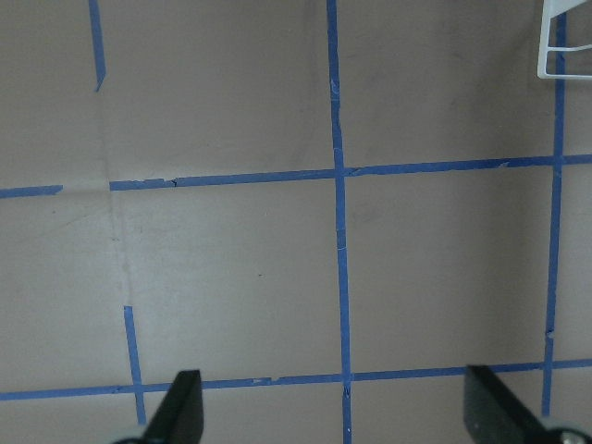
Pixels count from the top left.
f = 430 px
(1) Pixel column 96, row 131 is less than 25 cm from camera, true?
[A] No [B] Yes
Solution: A
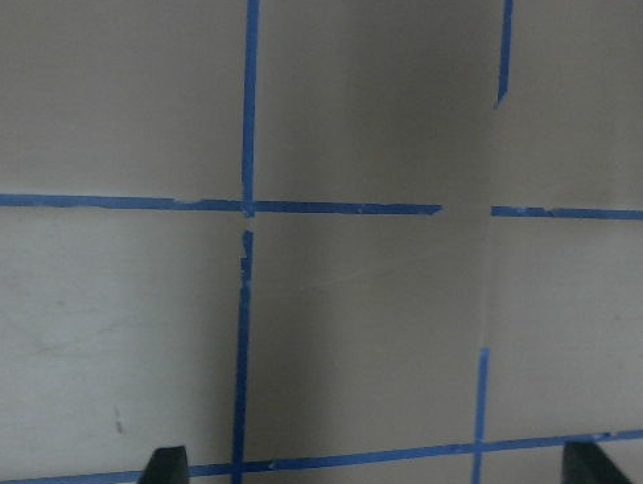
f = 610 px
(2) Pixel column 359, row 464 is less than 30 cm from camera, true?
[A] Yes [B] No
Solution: B
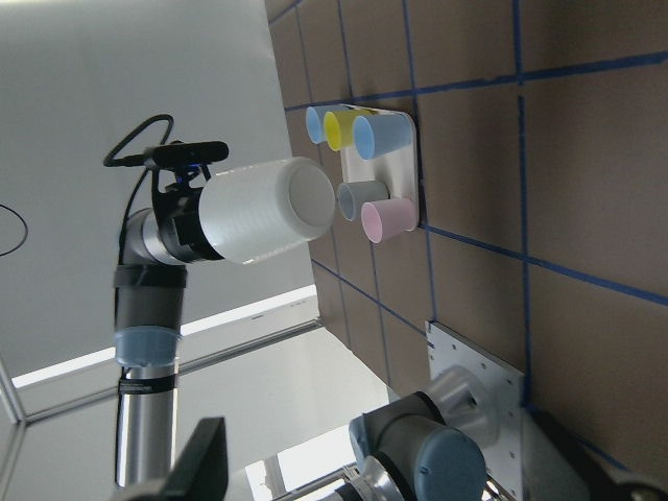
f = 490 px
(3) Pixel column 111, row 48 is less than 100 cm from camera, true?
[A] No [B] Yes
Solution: A
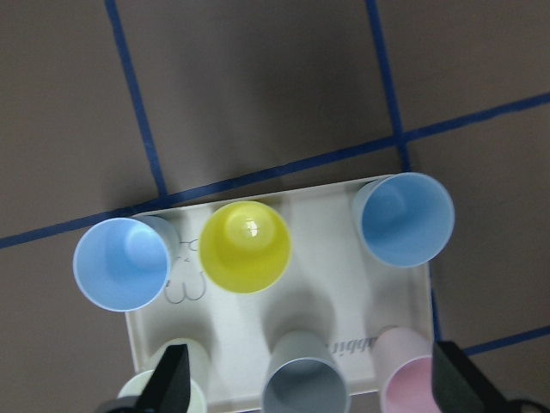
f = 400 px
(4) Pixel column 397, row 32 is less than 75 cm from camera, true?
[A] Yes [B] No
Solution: A
